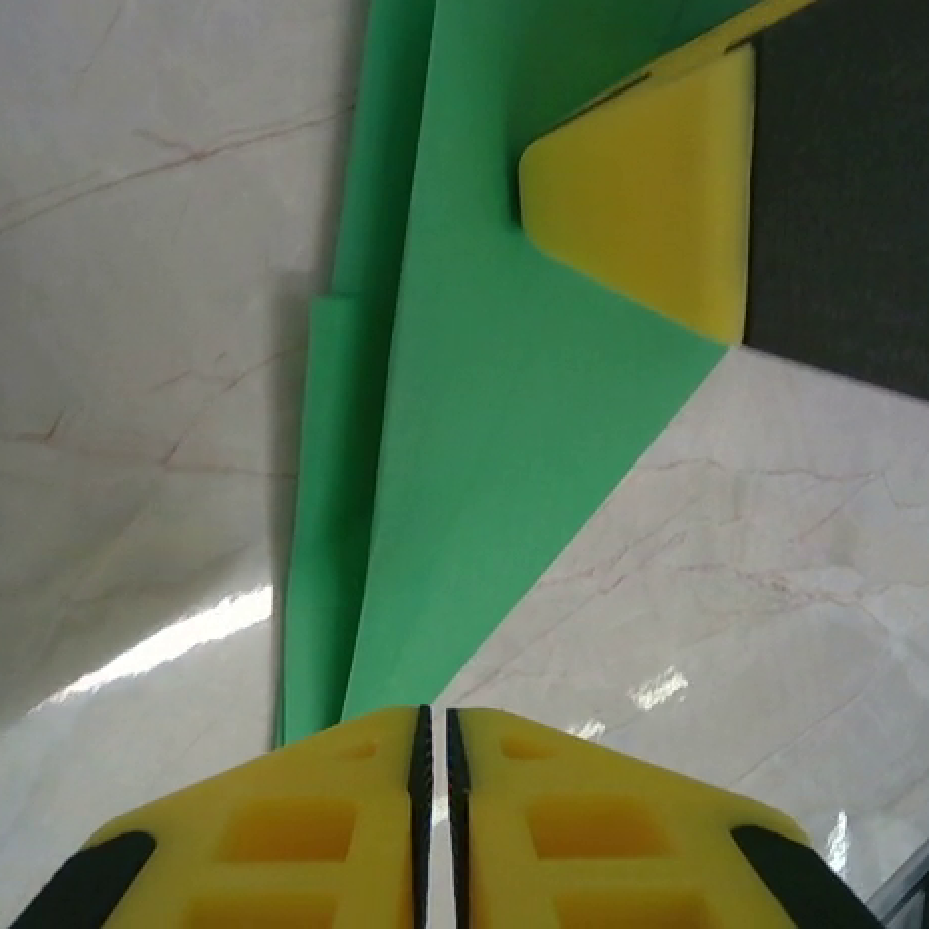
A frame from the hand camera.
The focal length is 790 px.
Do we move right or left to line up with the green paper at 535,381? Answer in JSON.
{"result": "right"}
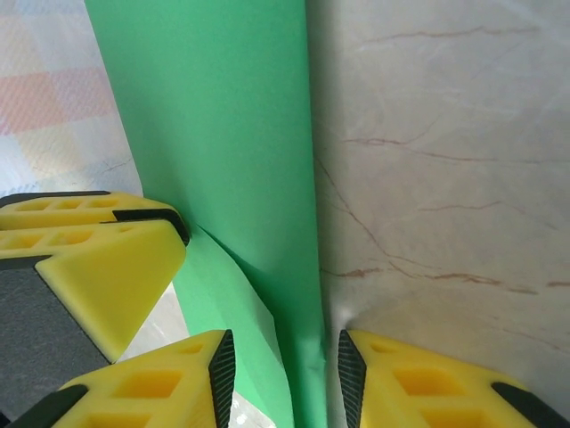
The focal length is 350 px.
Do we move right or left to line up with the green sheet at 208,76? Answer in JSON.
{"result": "left"}
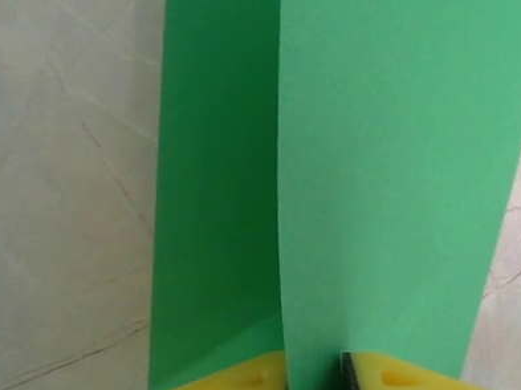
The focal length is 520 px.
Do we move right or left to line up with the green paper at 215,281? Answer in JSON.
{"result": "left"}
